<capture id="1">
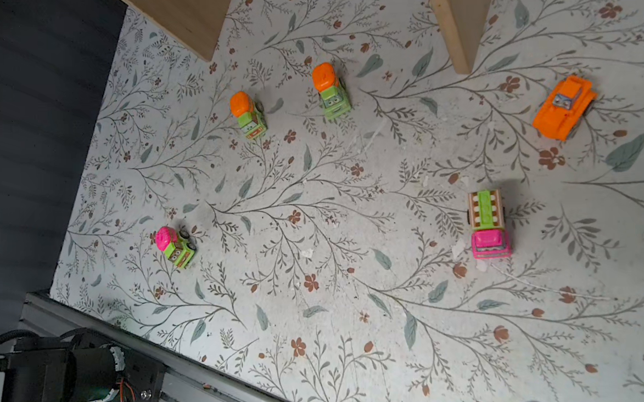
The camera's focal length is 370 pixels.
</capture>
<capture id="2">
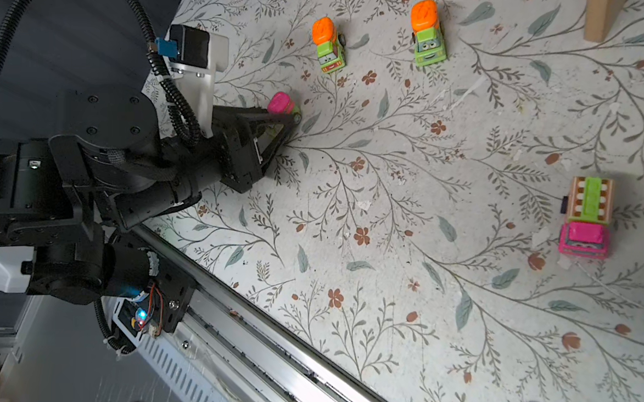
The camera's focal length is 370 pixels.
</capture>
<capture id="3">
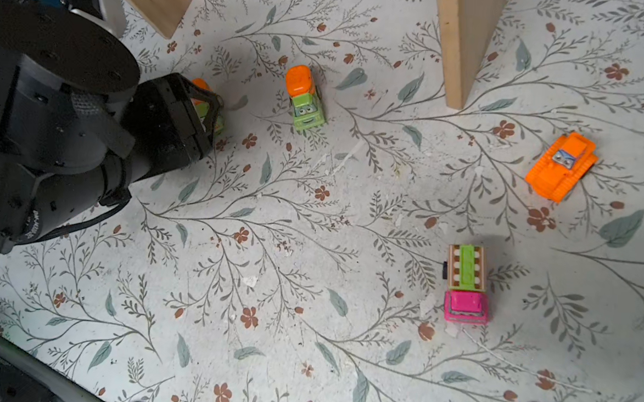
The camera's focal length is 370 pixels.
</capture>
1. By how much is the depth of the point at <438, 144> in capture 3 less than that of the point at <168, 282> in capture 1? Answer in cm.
19.1
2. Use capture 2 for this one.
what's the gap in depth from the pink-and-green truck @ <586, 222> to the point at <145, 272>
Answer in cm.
25.5
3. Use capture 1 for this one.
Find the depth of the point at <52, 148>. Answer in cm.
72.0
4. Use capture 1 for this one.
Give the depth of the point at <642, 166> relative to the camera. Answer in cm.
27.1
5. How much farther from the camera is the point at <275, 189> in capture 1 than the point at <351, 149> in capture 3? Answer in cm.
10.2
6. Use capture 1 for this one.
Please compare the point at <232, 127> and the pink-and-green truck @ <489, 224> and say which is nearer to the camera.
pink-and-green truck @ <489, 224>
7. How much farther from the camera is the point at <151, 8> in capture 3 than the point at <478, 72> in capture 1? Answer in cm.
11.2
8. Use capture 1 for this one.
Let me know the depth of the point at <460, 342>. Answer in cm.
30.7
